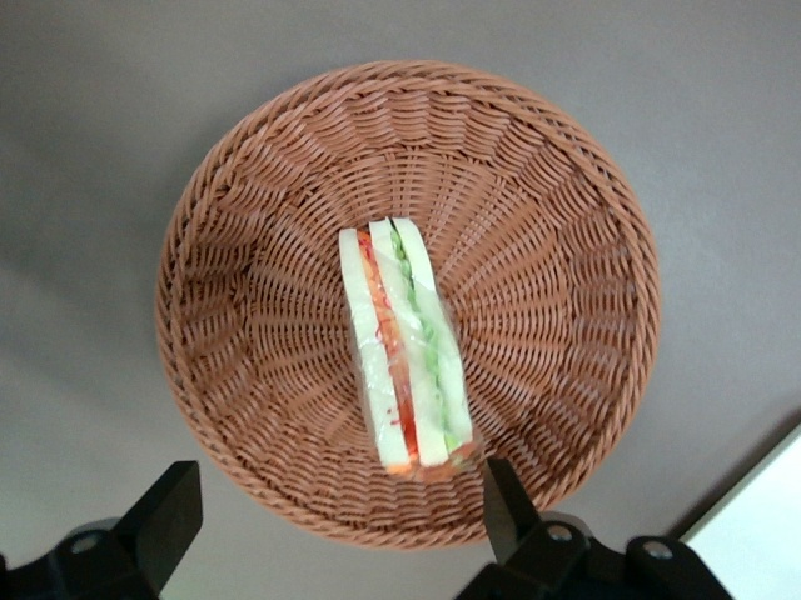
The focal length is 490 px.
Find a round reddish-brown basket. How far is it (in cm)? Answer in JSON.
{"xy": [250, 313], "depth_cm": 32.4}
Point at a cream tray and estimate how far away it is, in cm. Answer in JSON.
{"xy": [764, 531], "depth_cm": 36.8}
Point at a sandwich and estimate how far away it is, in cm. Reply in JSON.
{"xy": [403, 356], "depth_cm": 23.7}
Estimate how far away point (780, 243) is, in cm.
31.8
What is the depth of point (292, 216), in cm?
30.5
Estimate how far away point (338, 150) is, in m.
0.291
